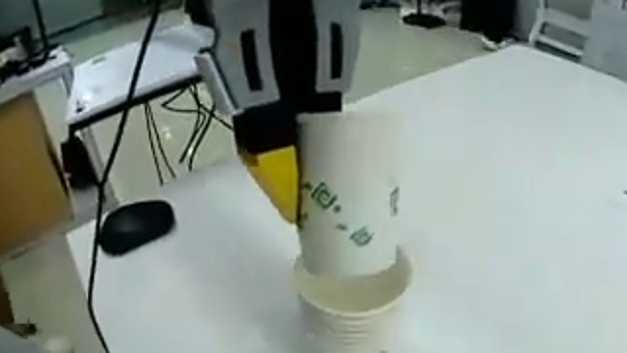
> Taking x to grow rightward, would the offset dx = x_object - x_centre for the black mouse be positive or negative?
Negative.
> Sliding the white paper cup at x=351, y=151 toward the black mouse? Push it right or left, as the camera sees it?
Left.
> Would the lens need a longer focus distance for the white paper cup than for the black mouse?
No.
> If you spun the picture half a turn, which of the white paper cup or the black mouse would sit lower in the frame?
The white paper cup.
> With only the camera's flash lighting them and equally reflective surfaces, which should I tell someone will look dimmer, the white paper cup or the black mouse?
The black mouse.
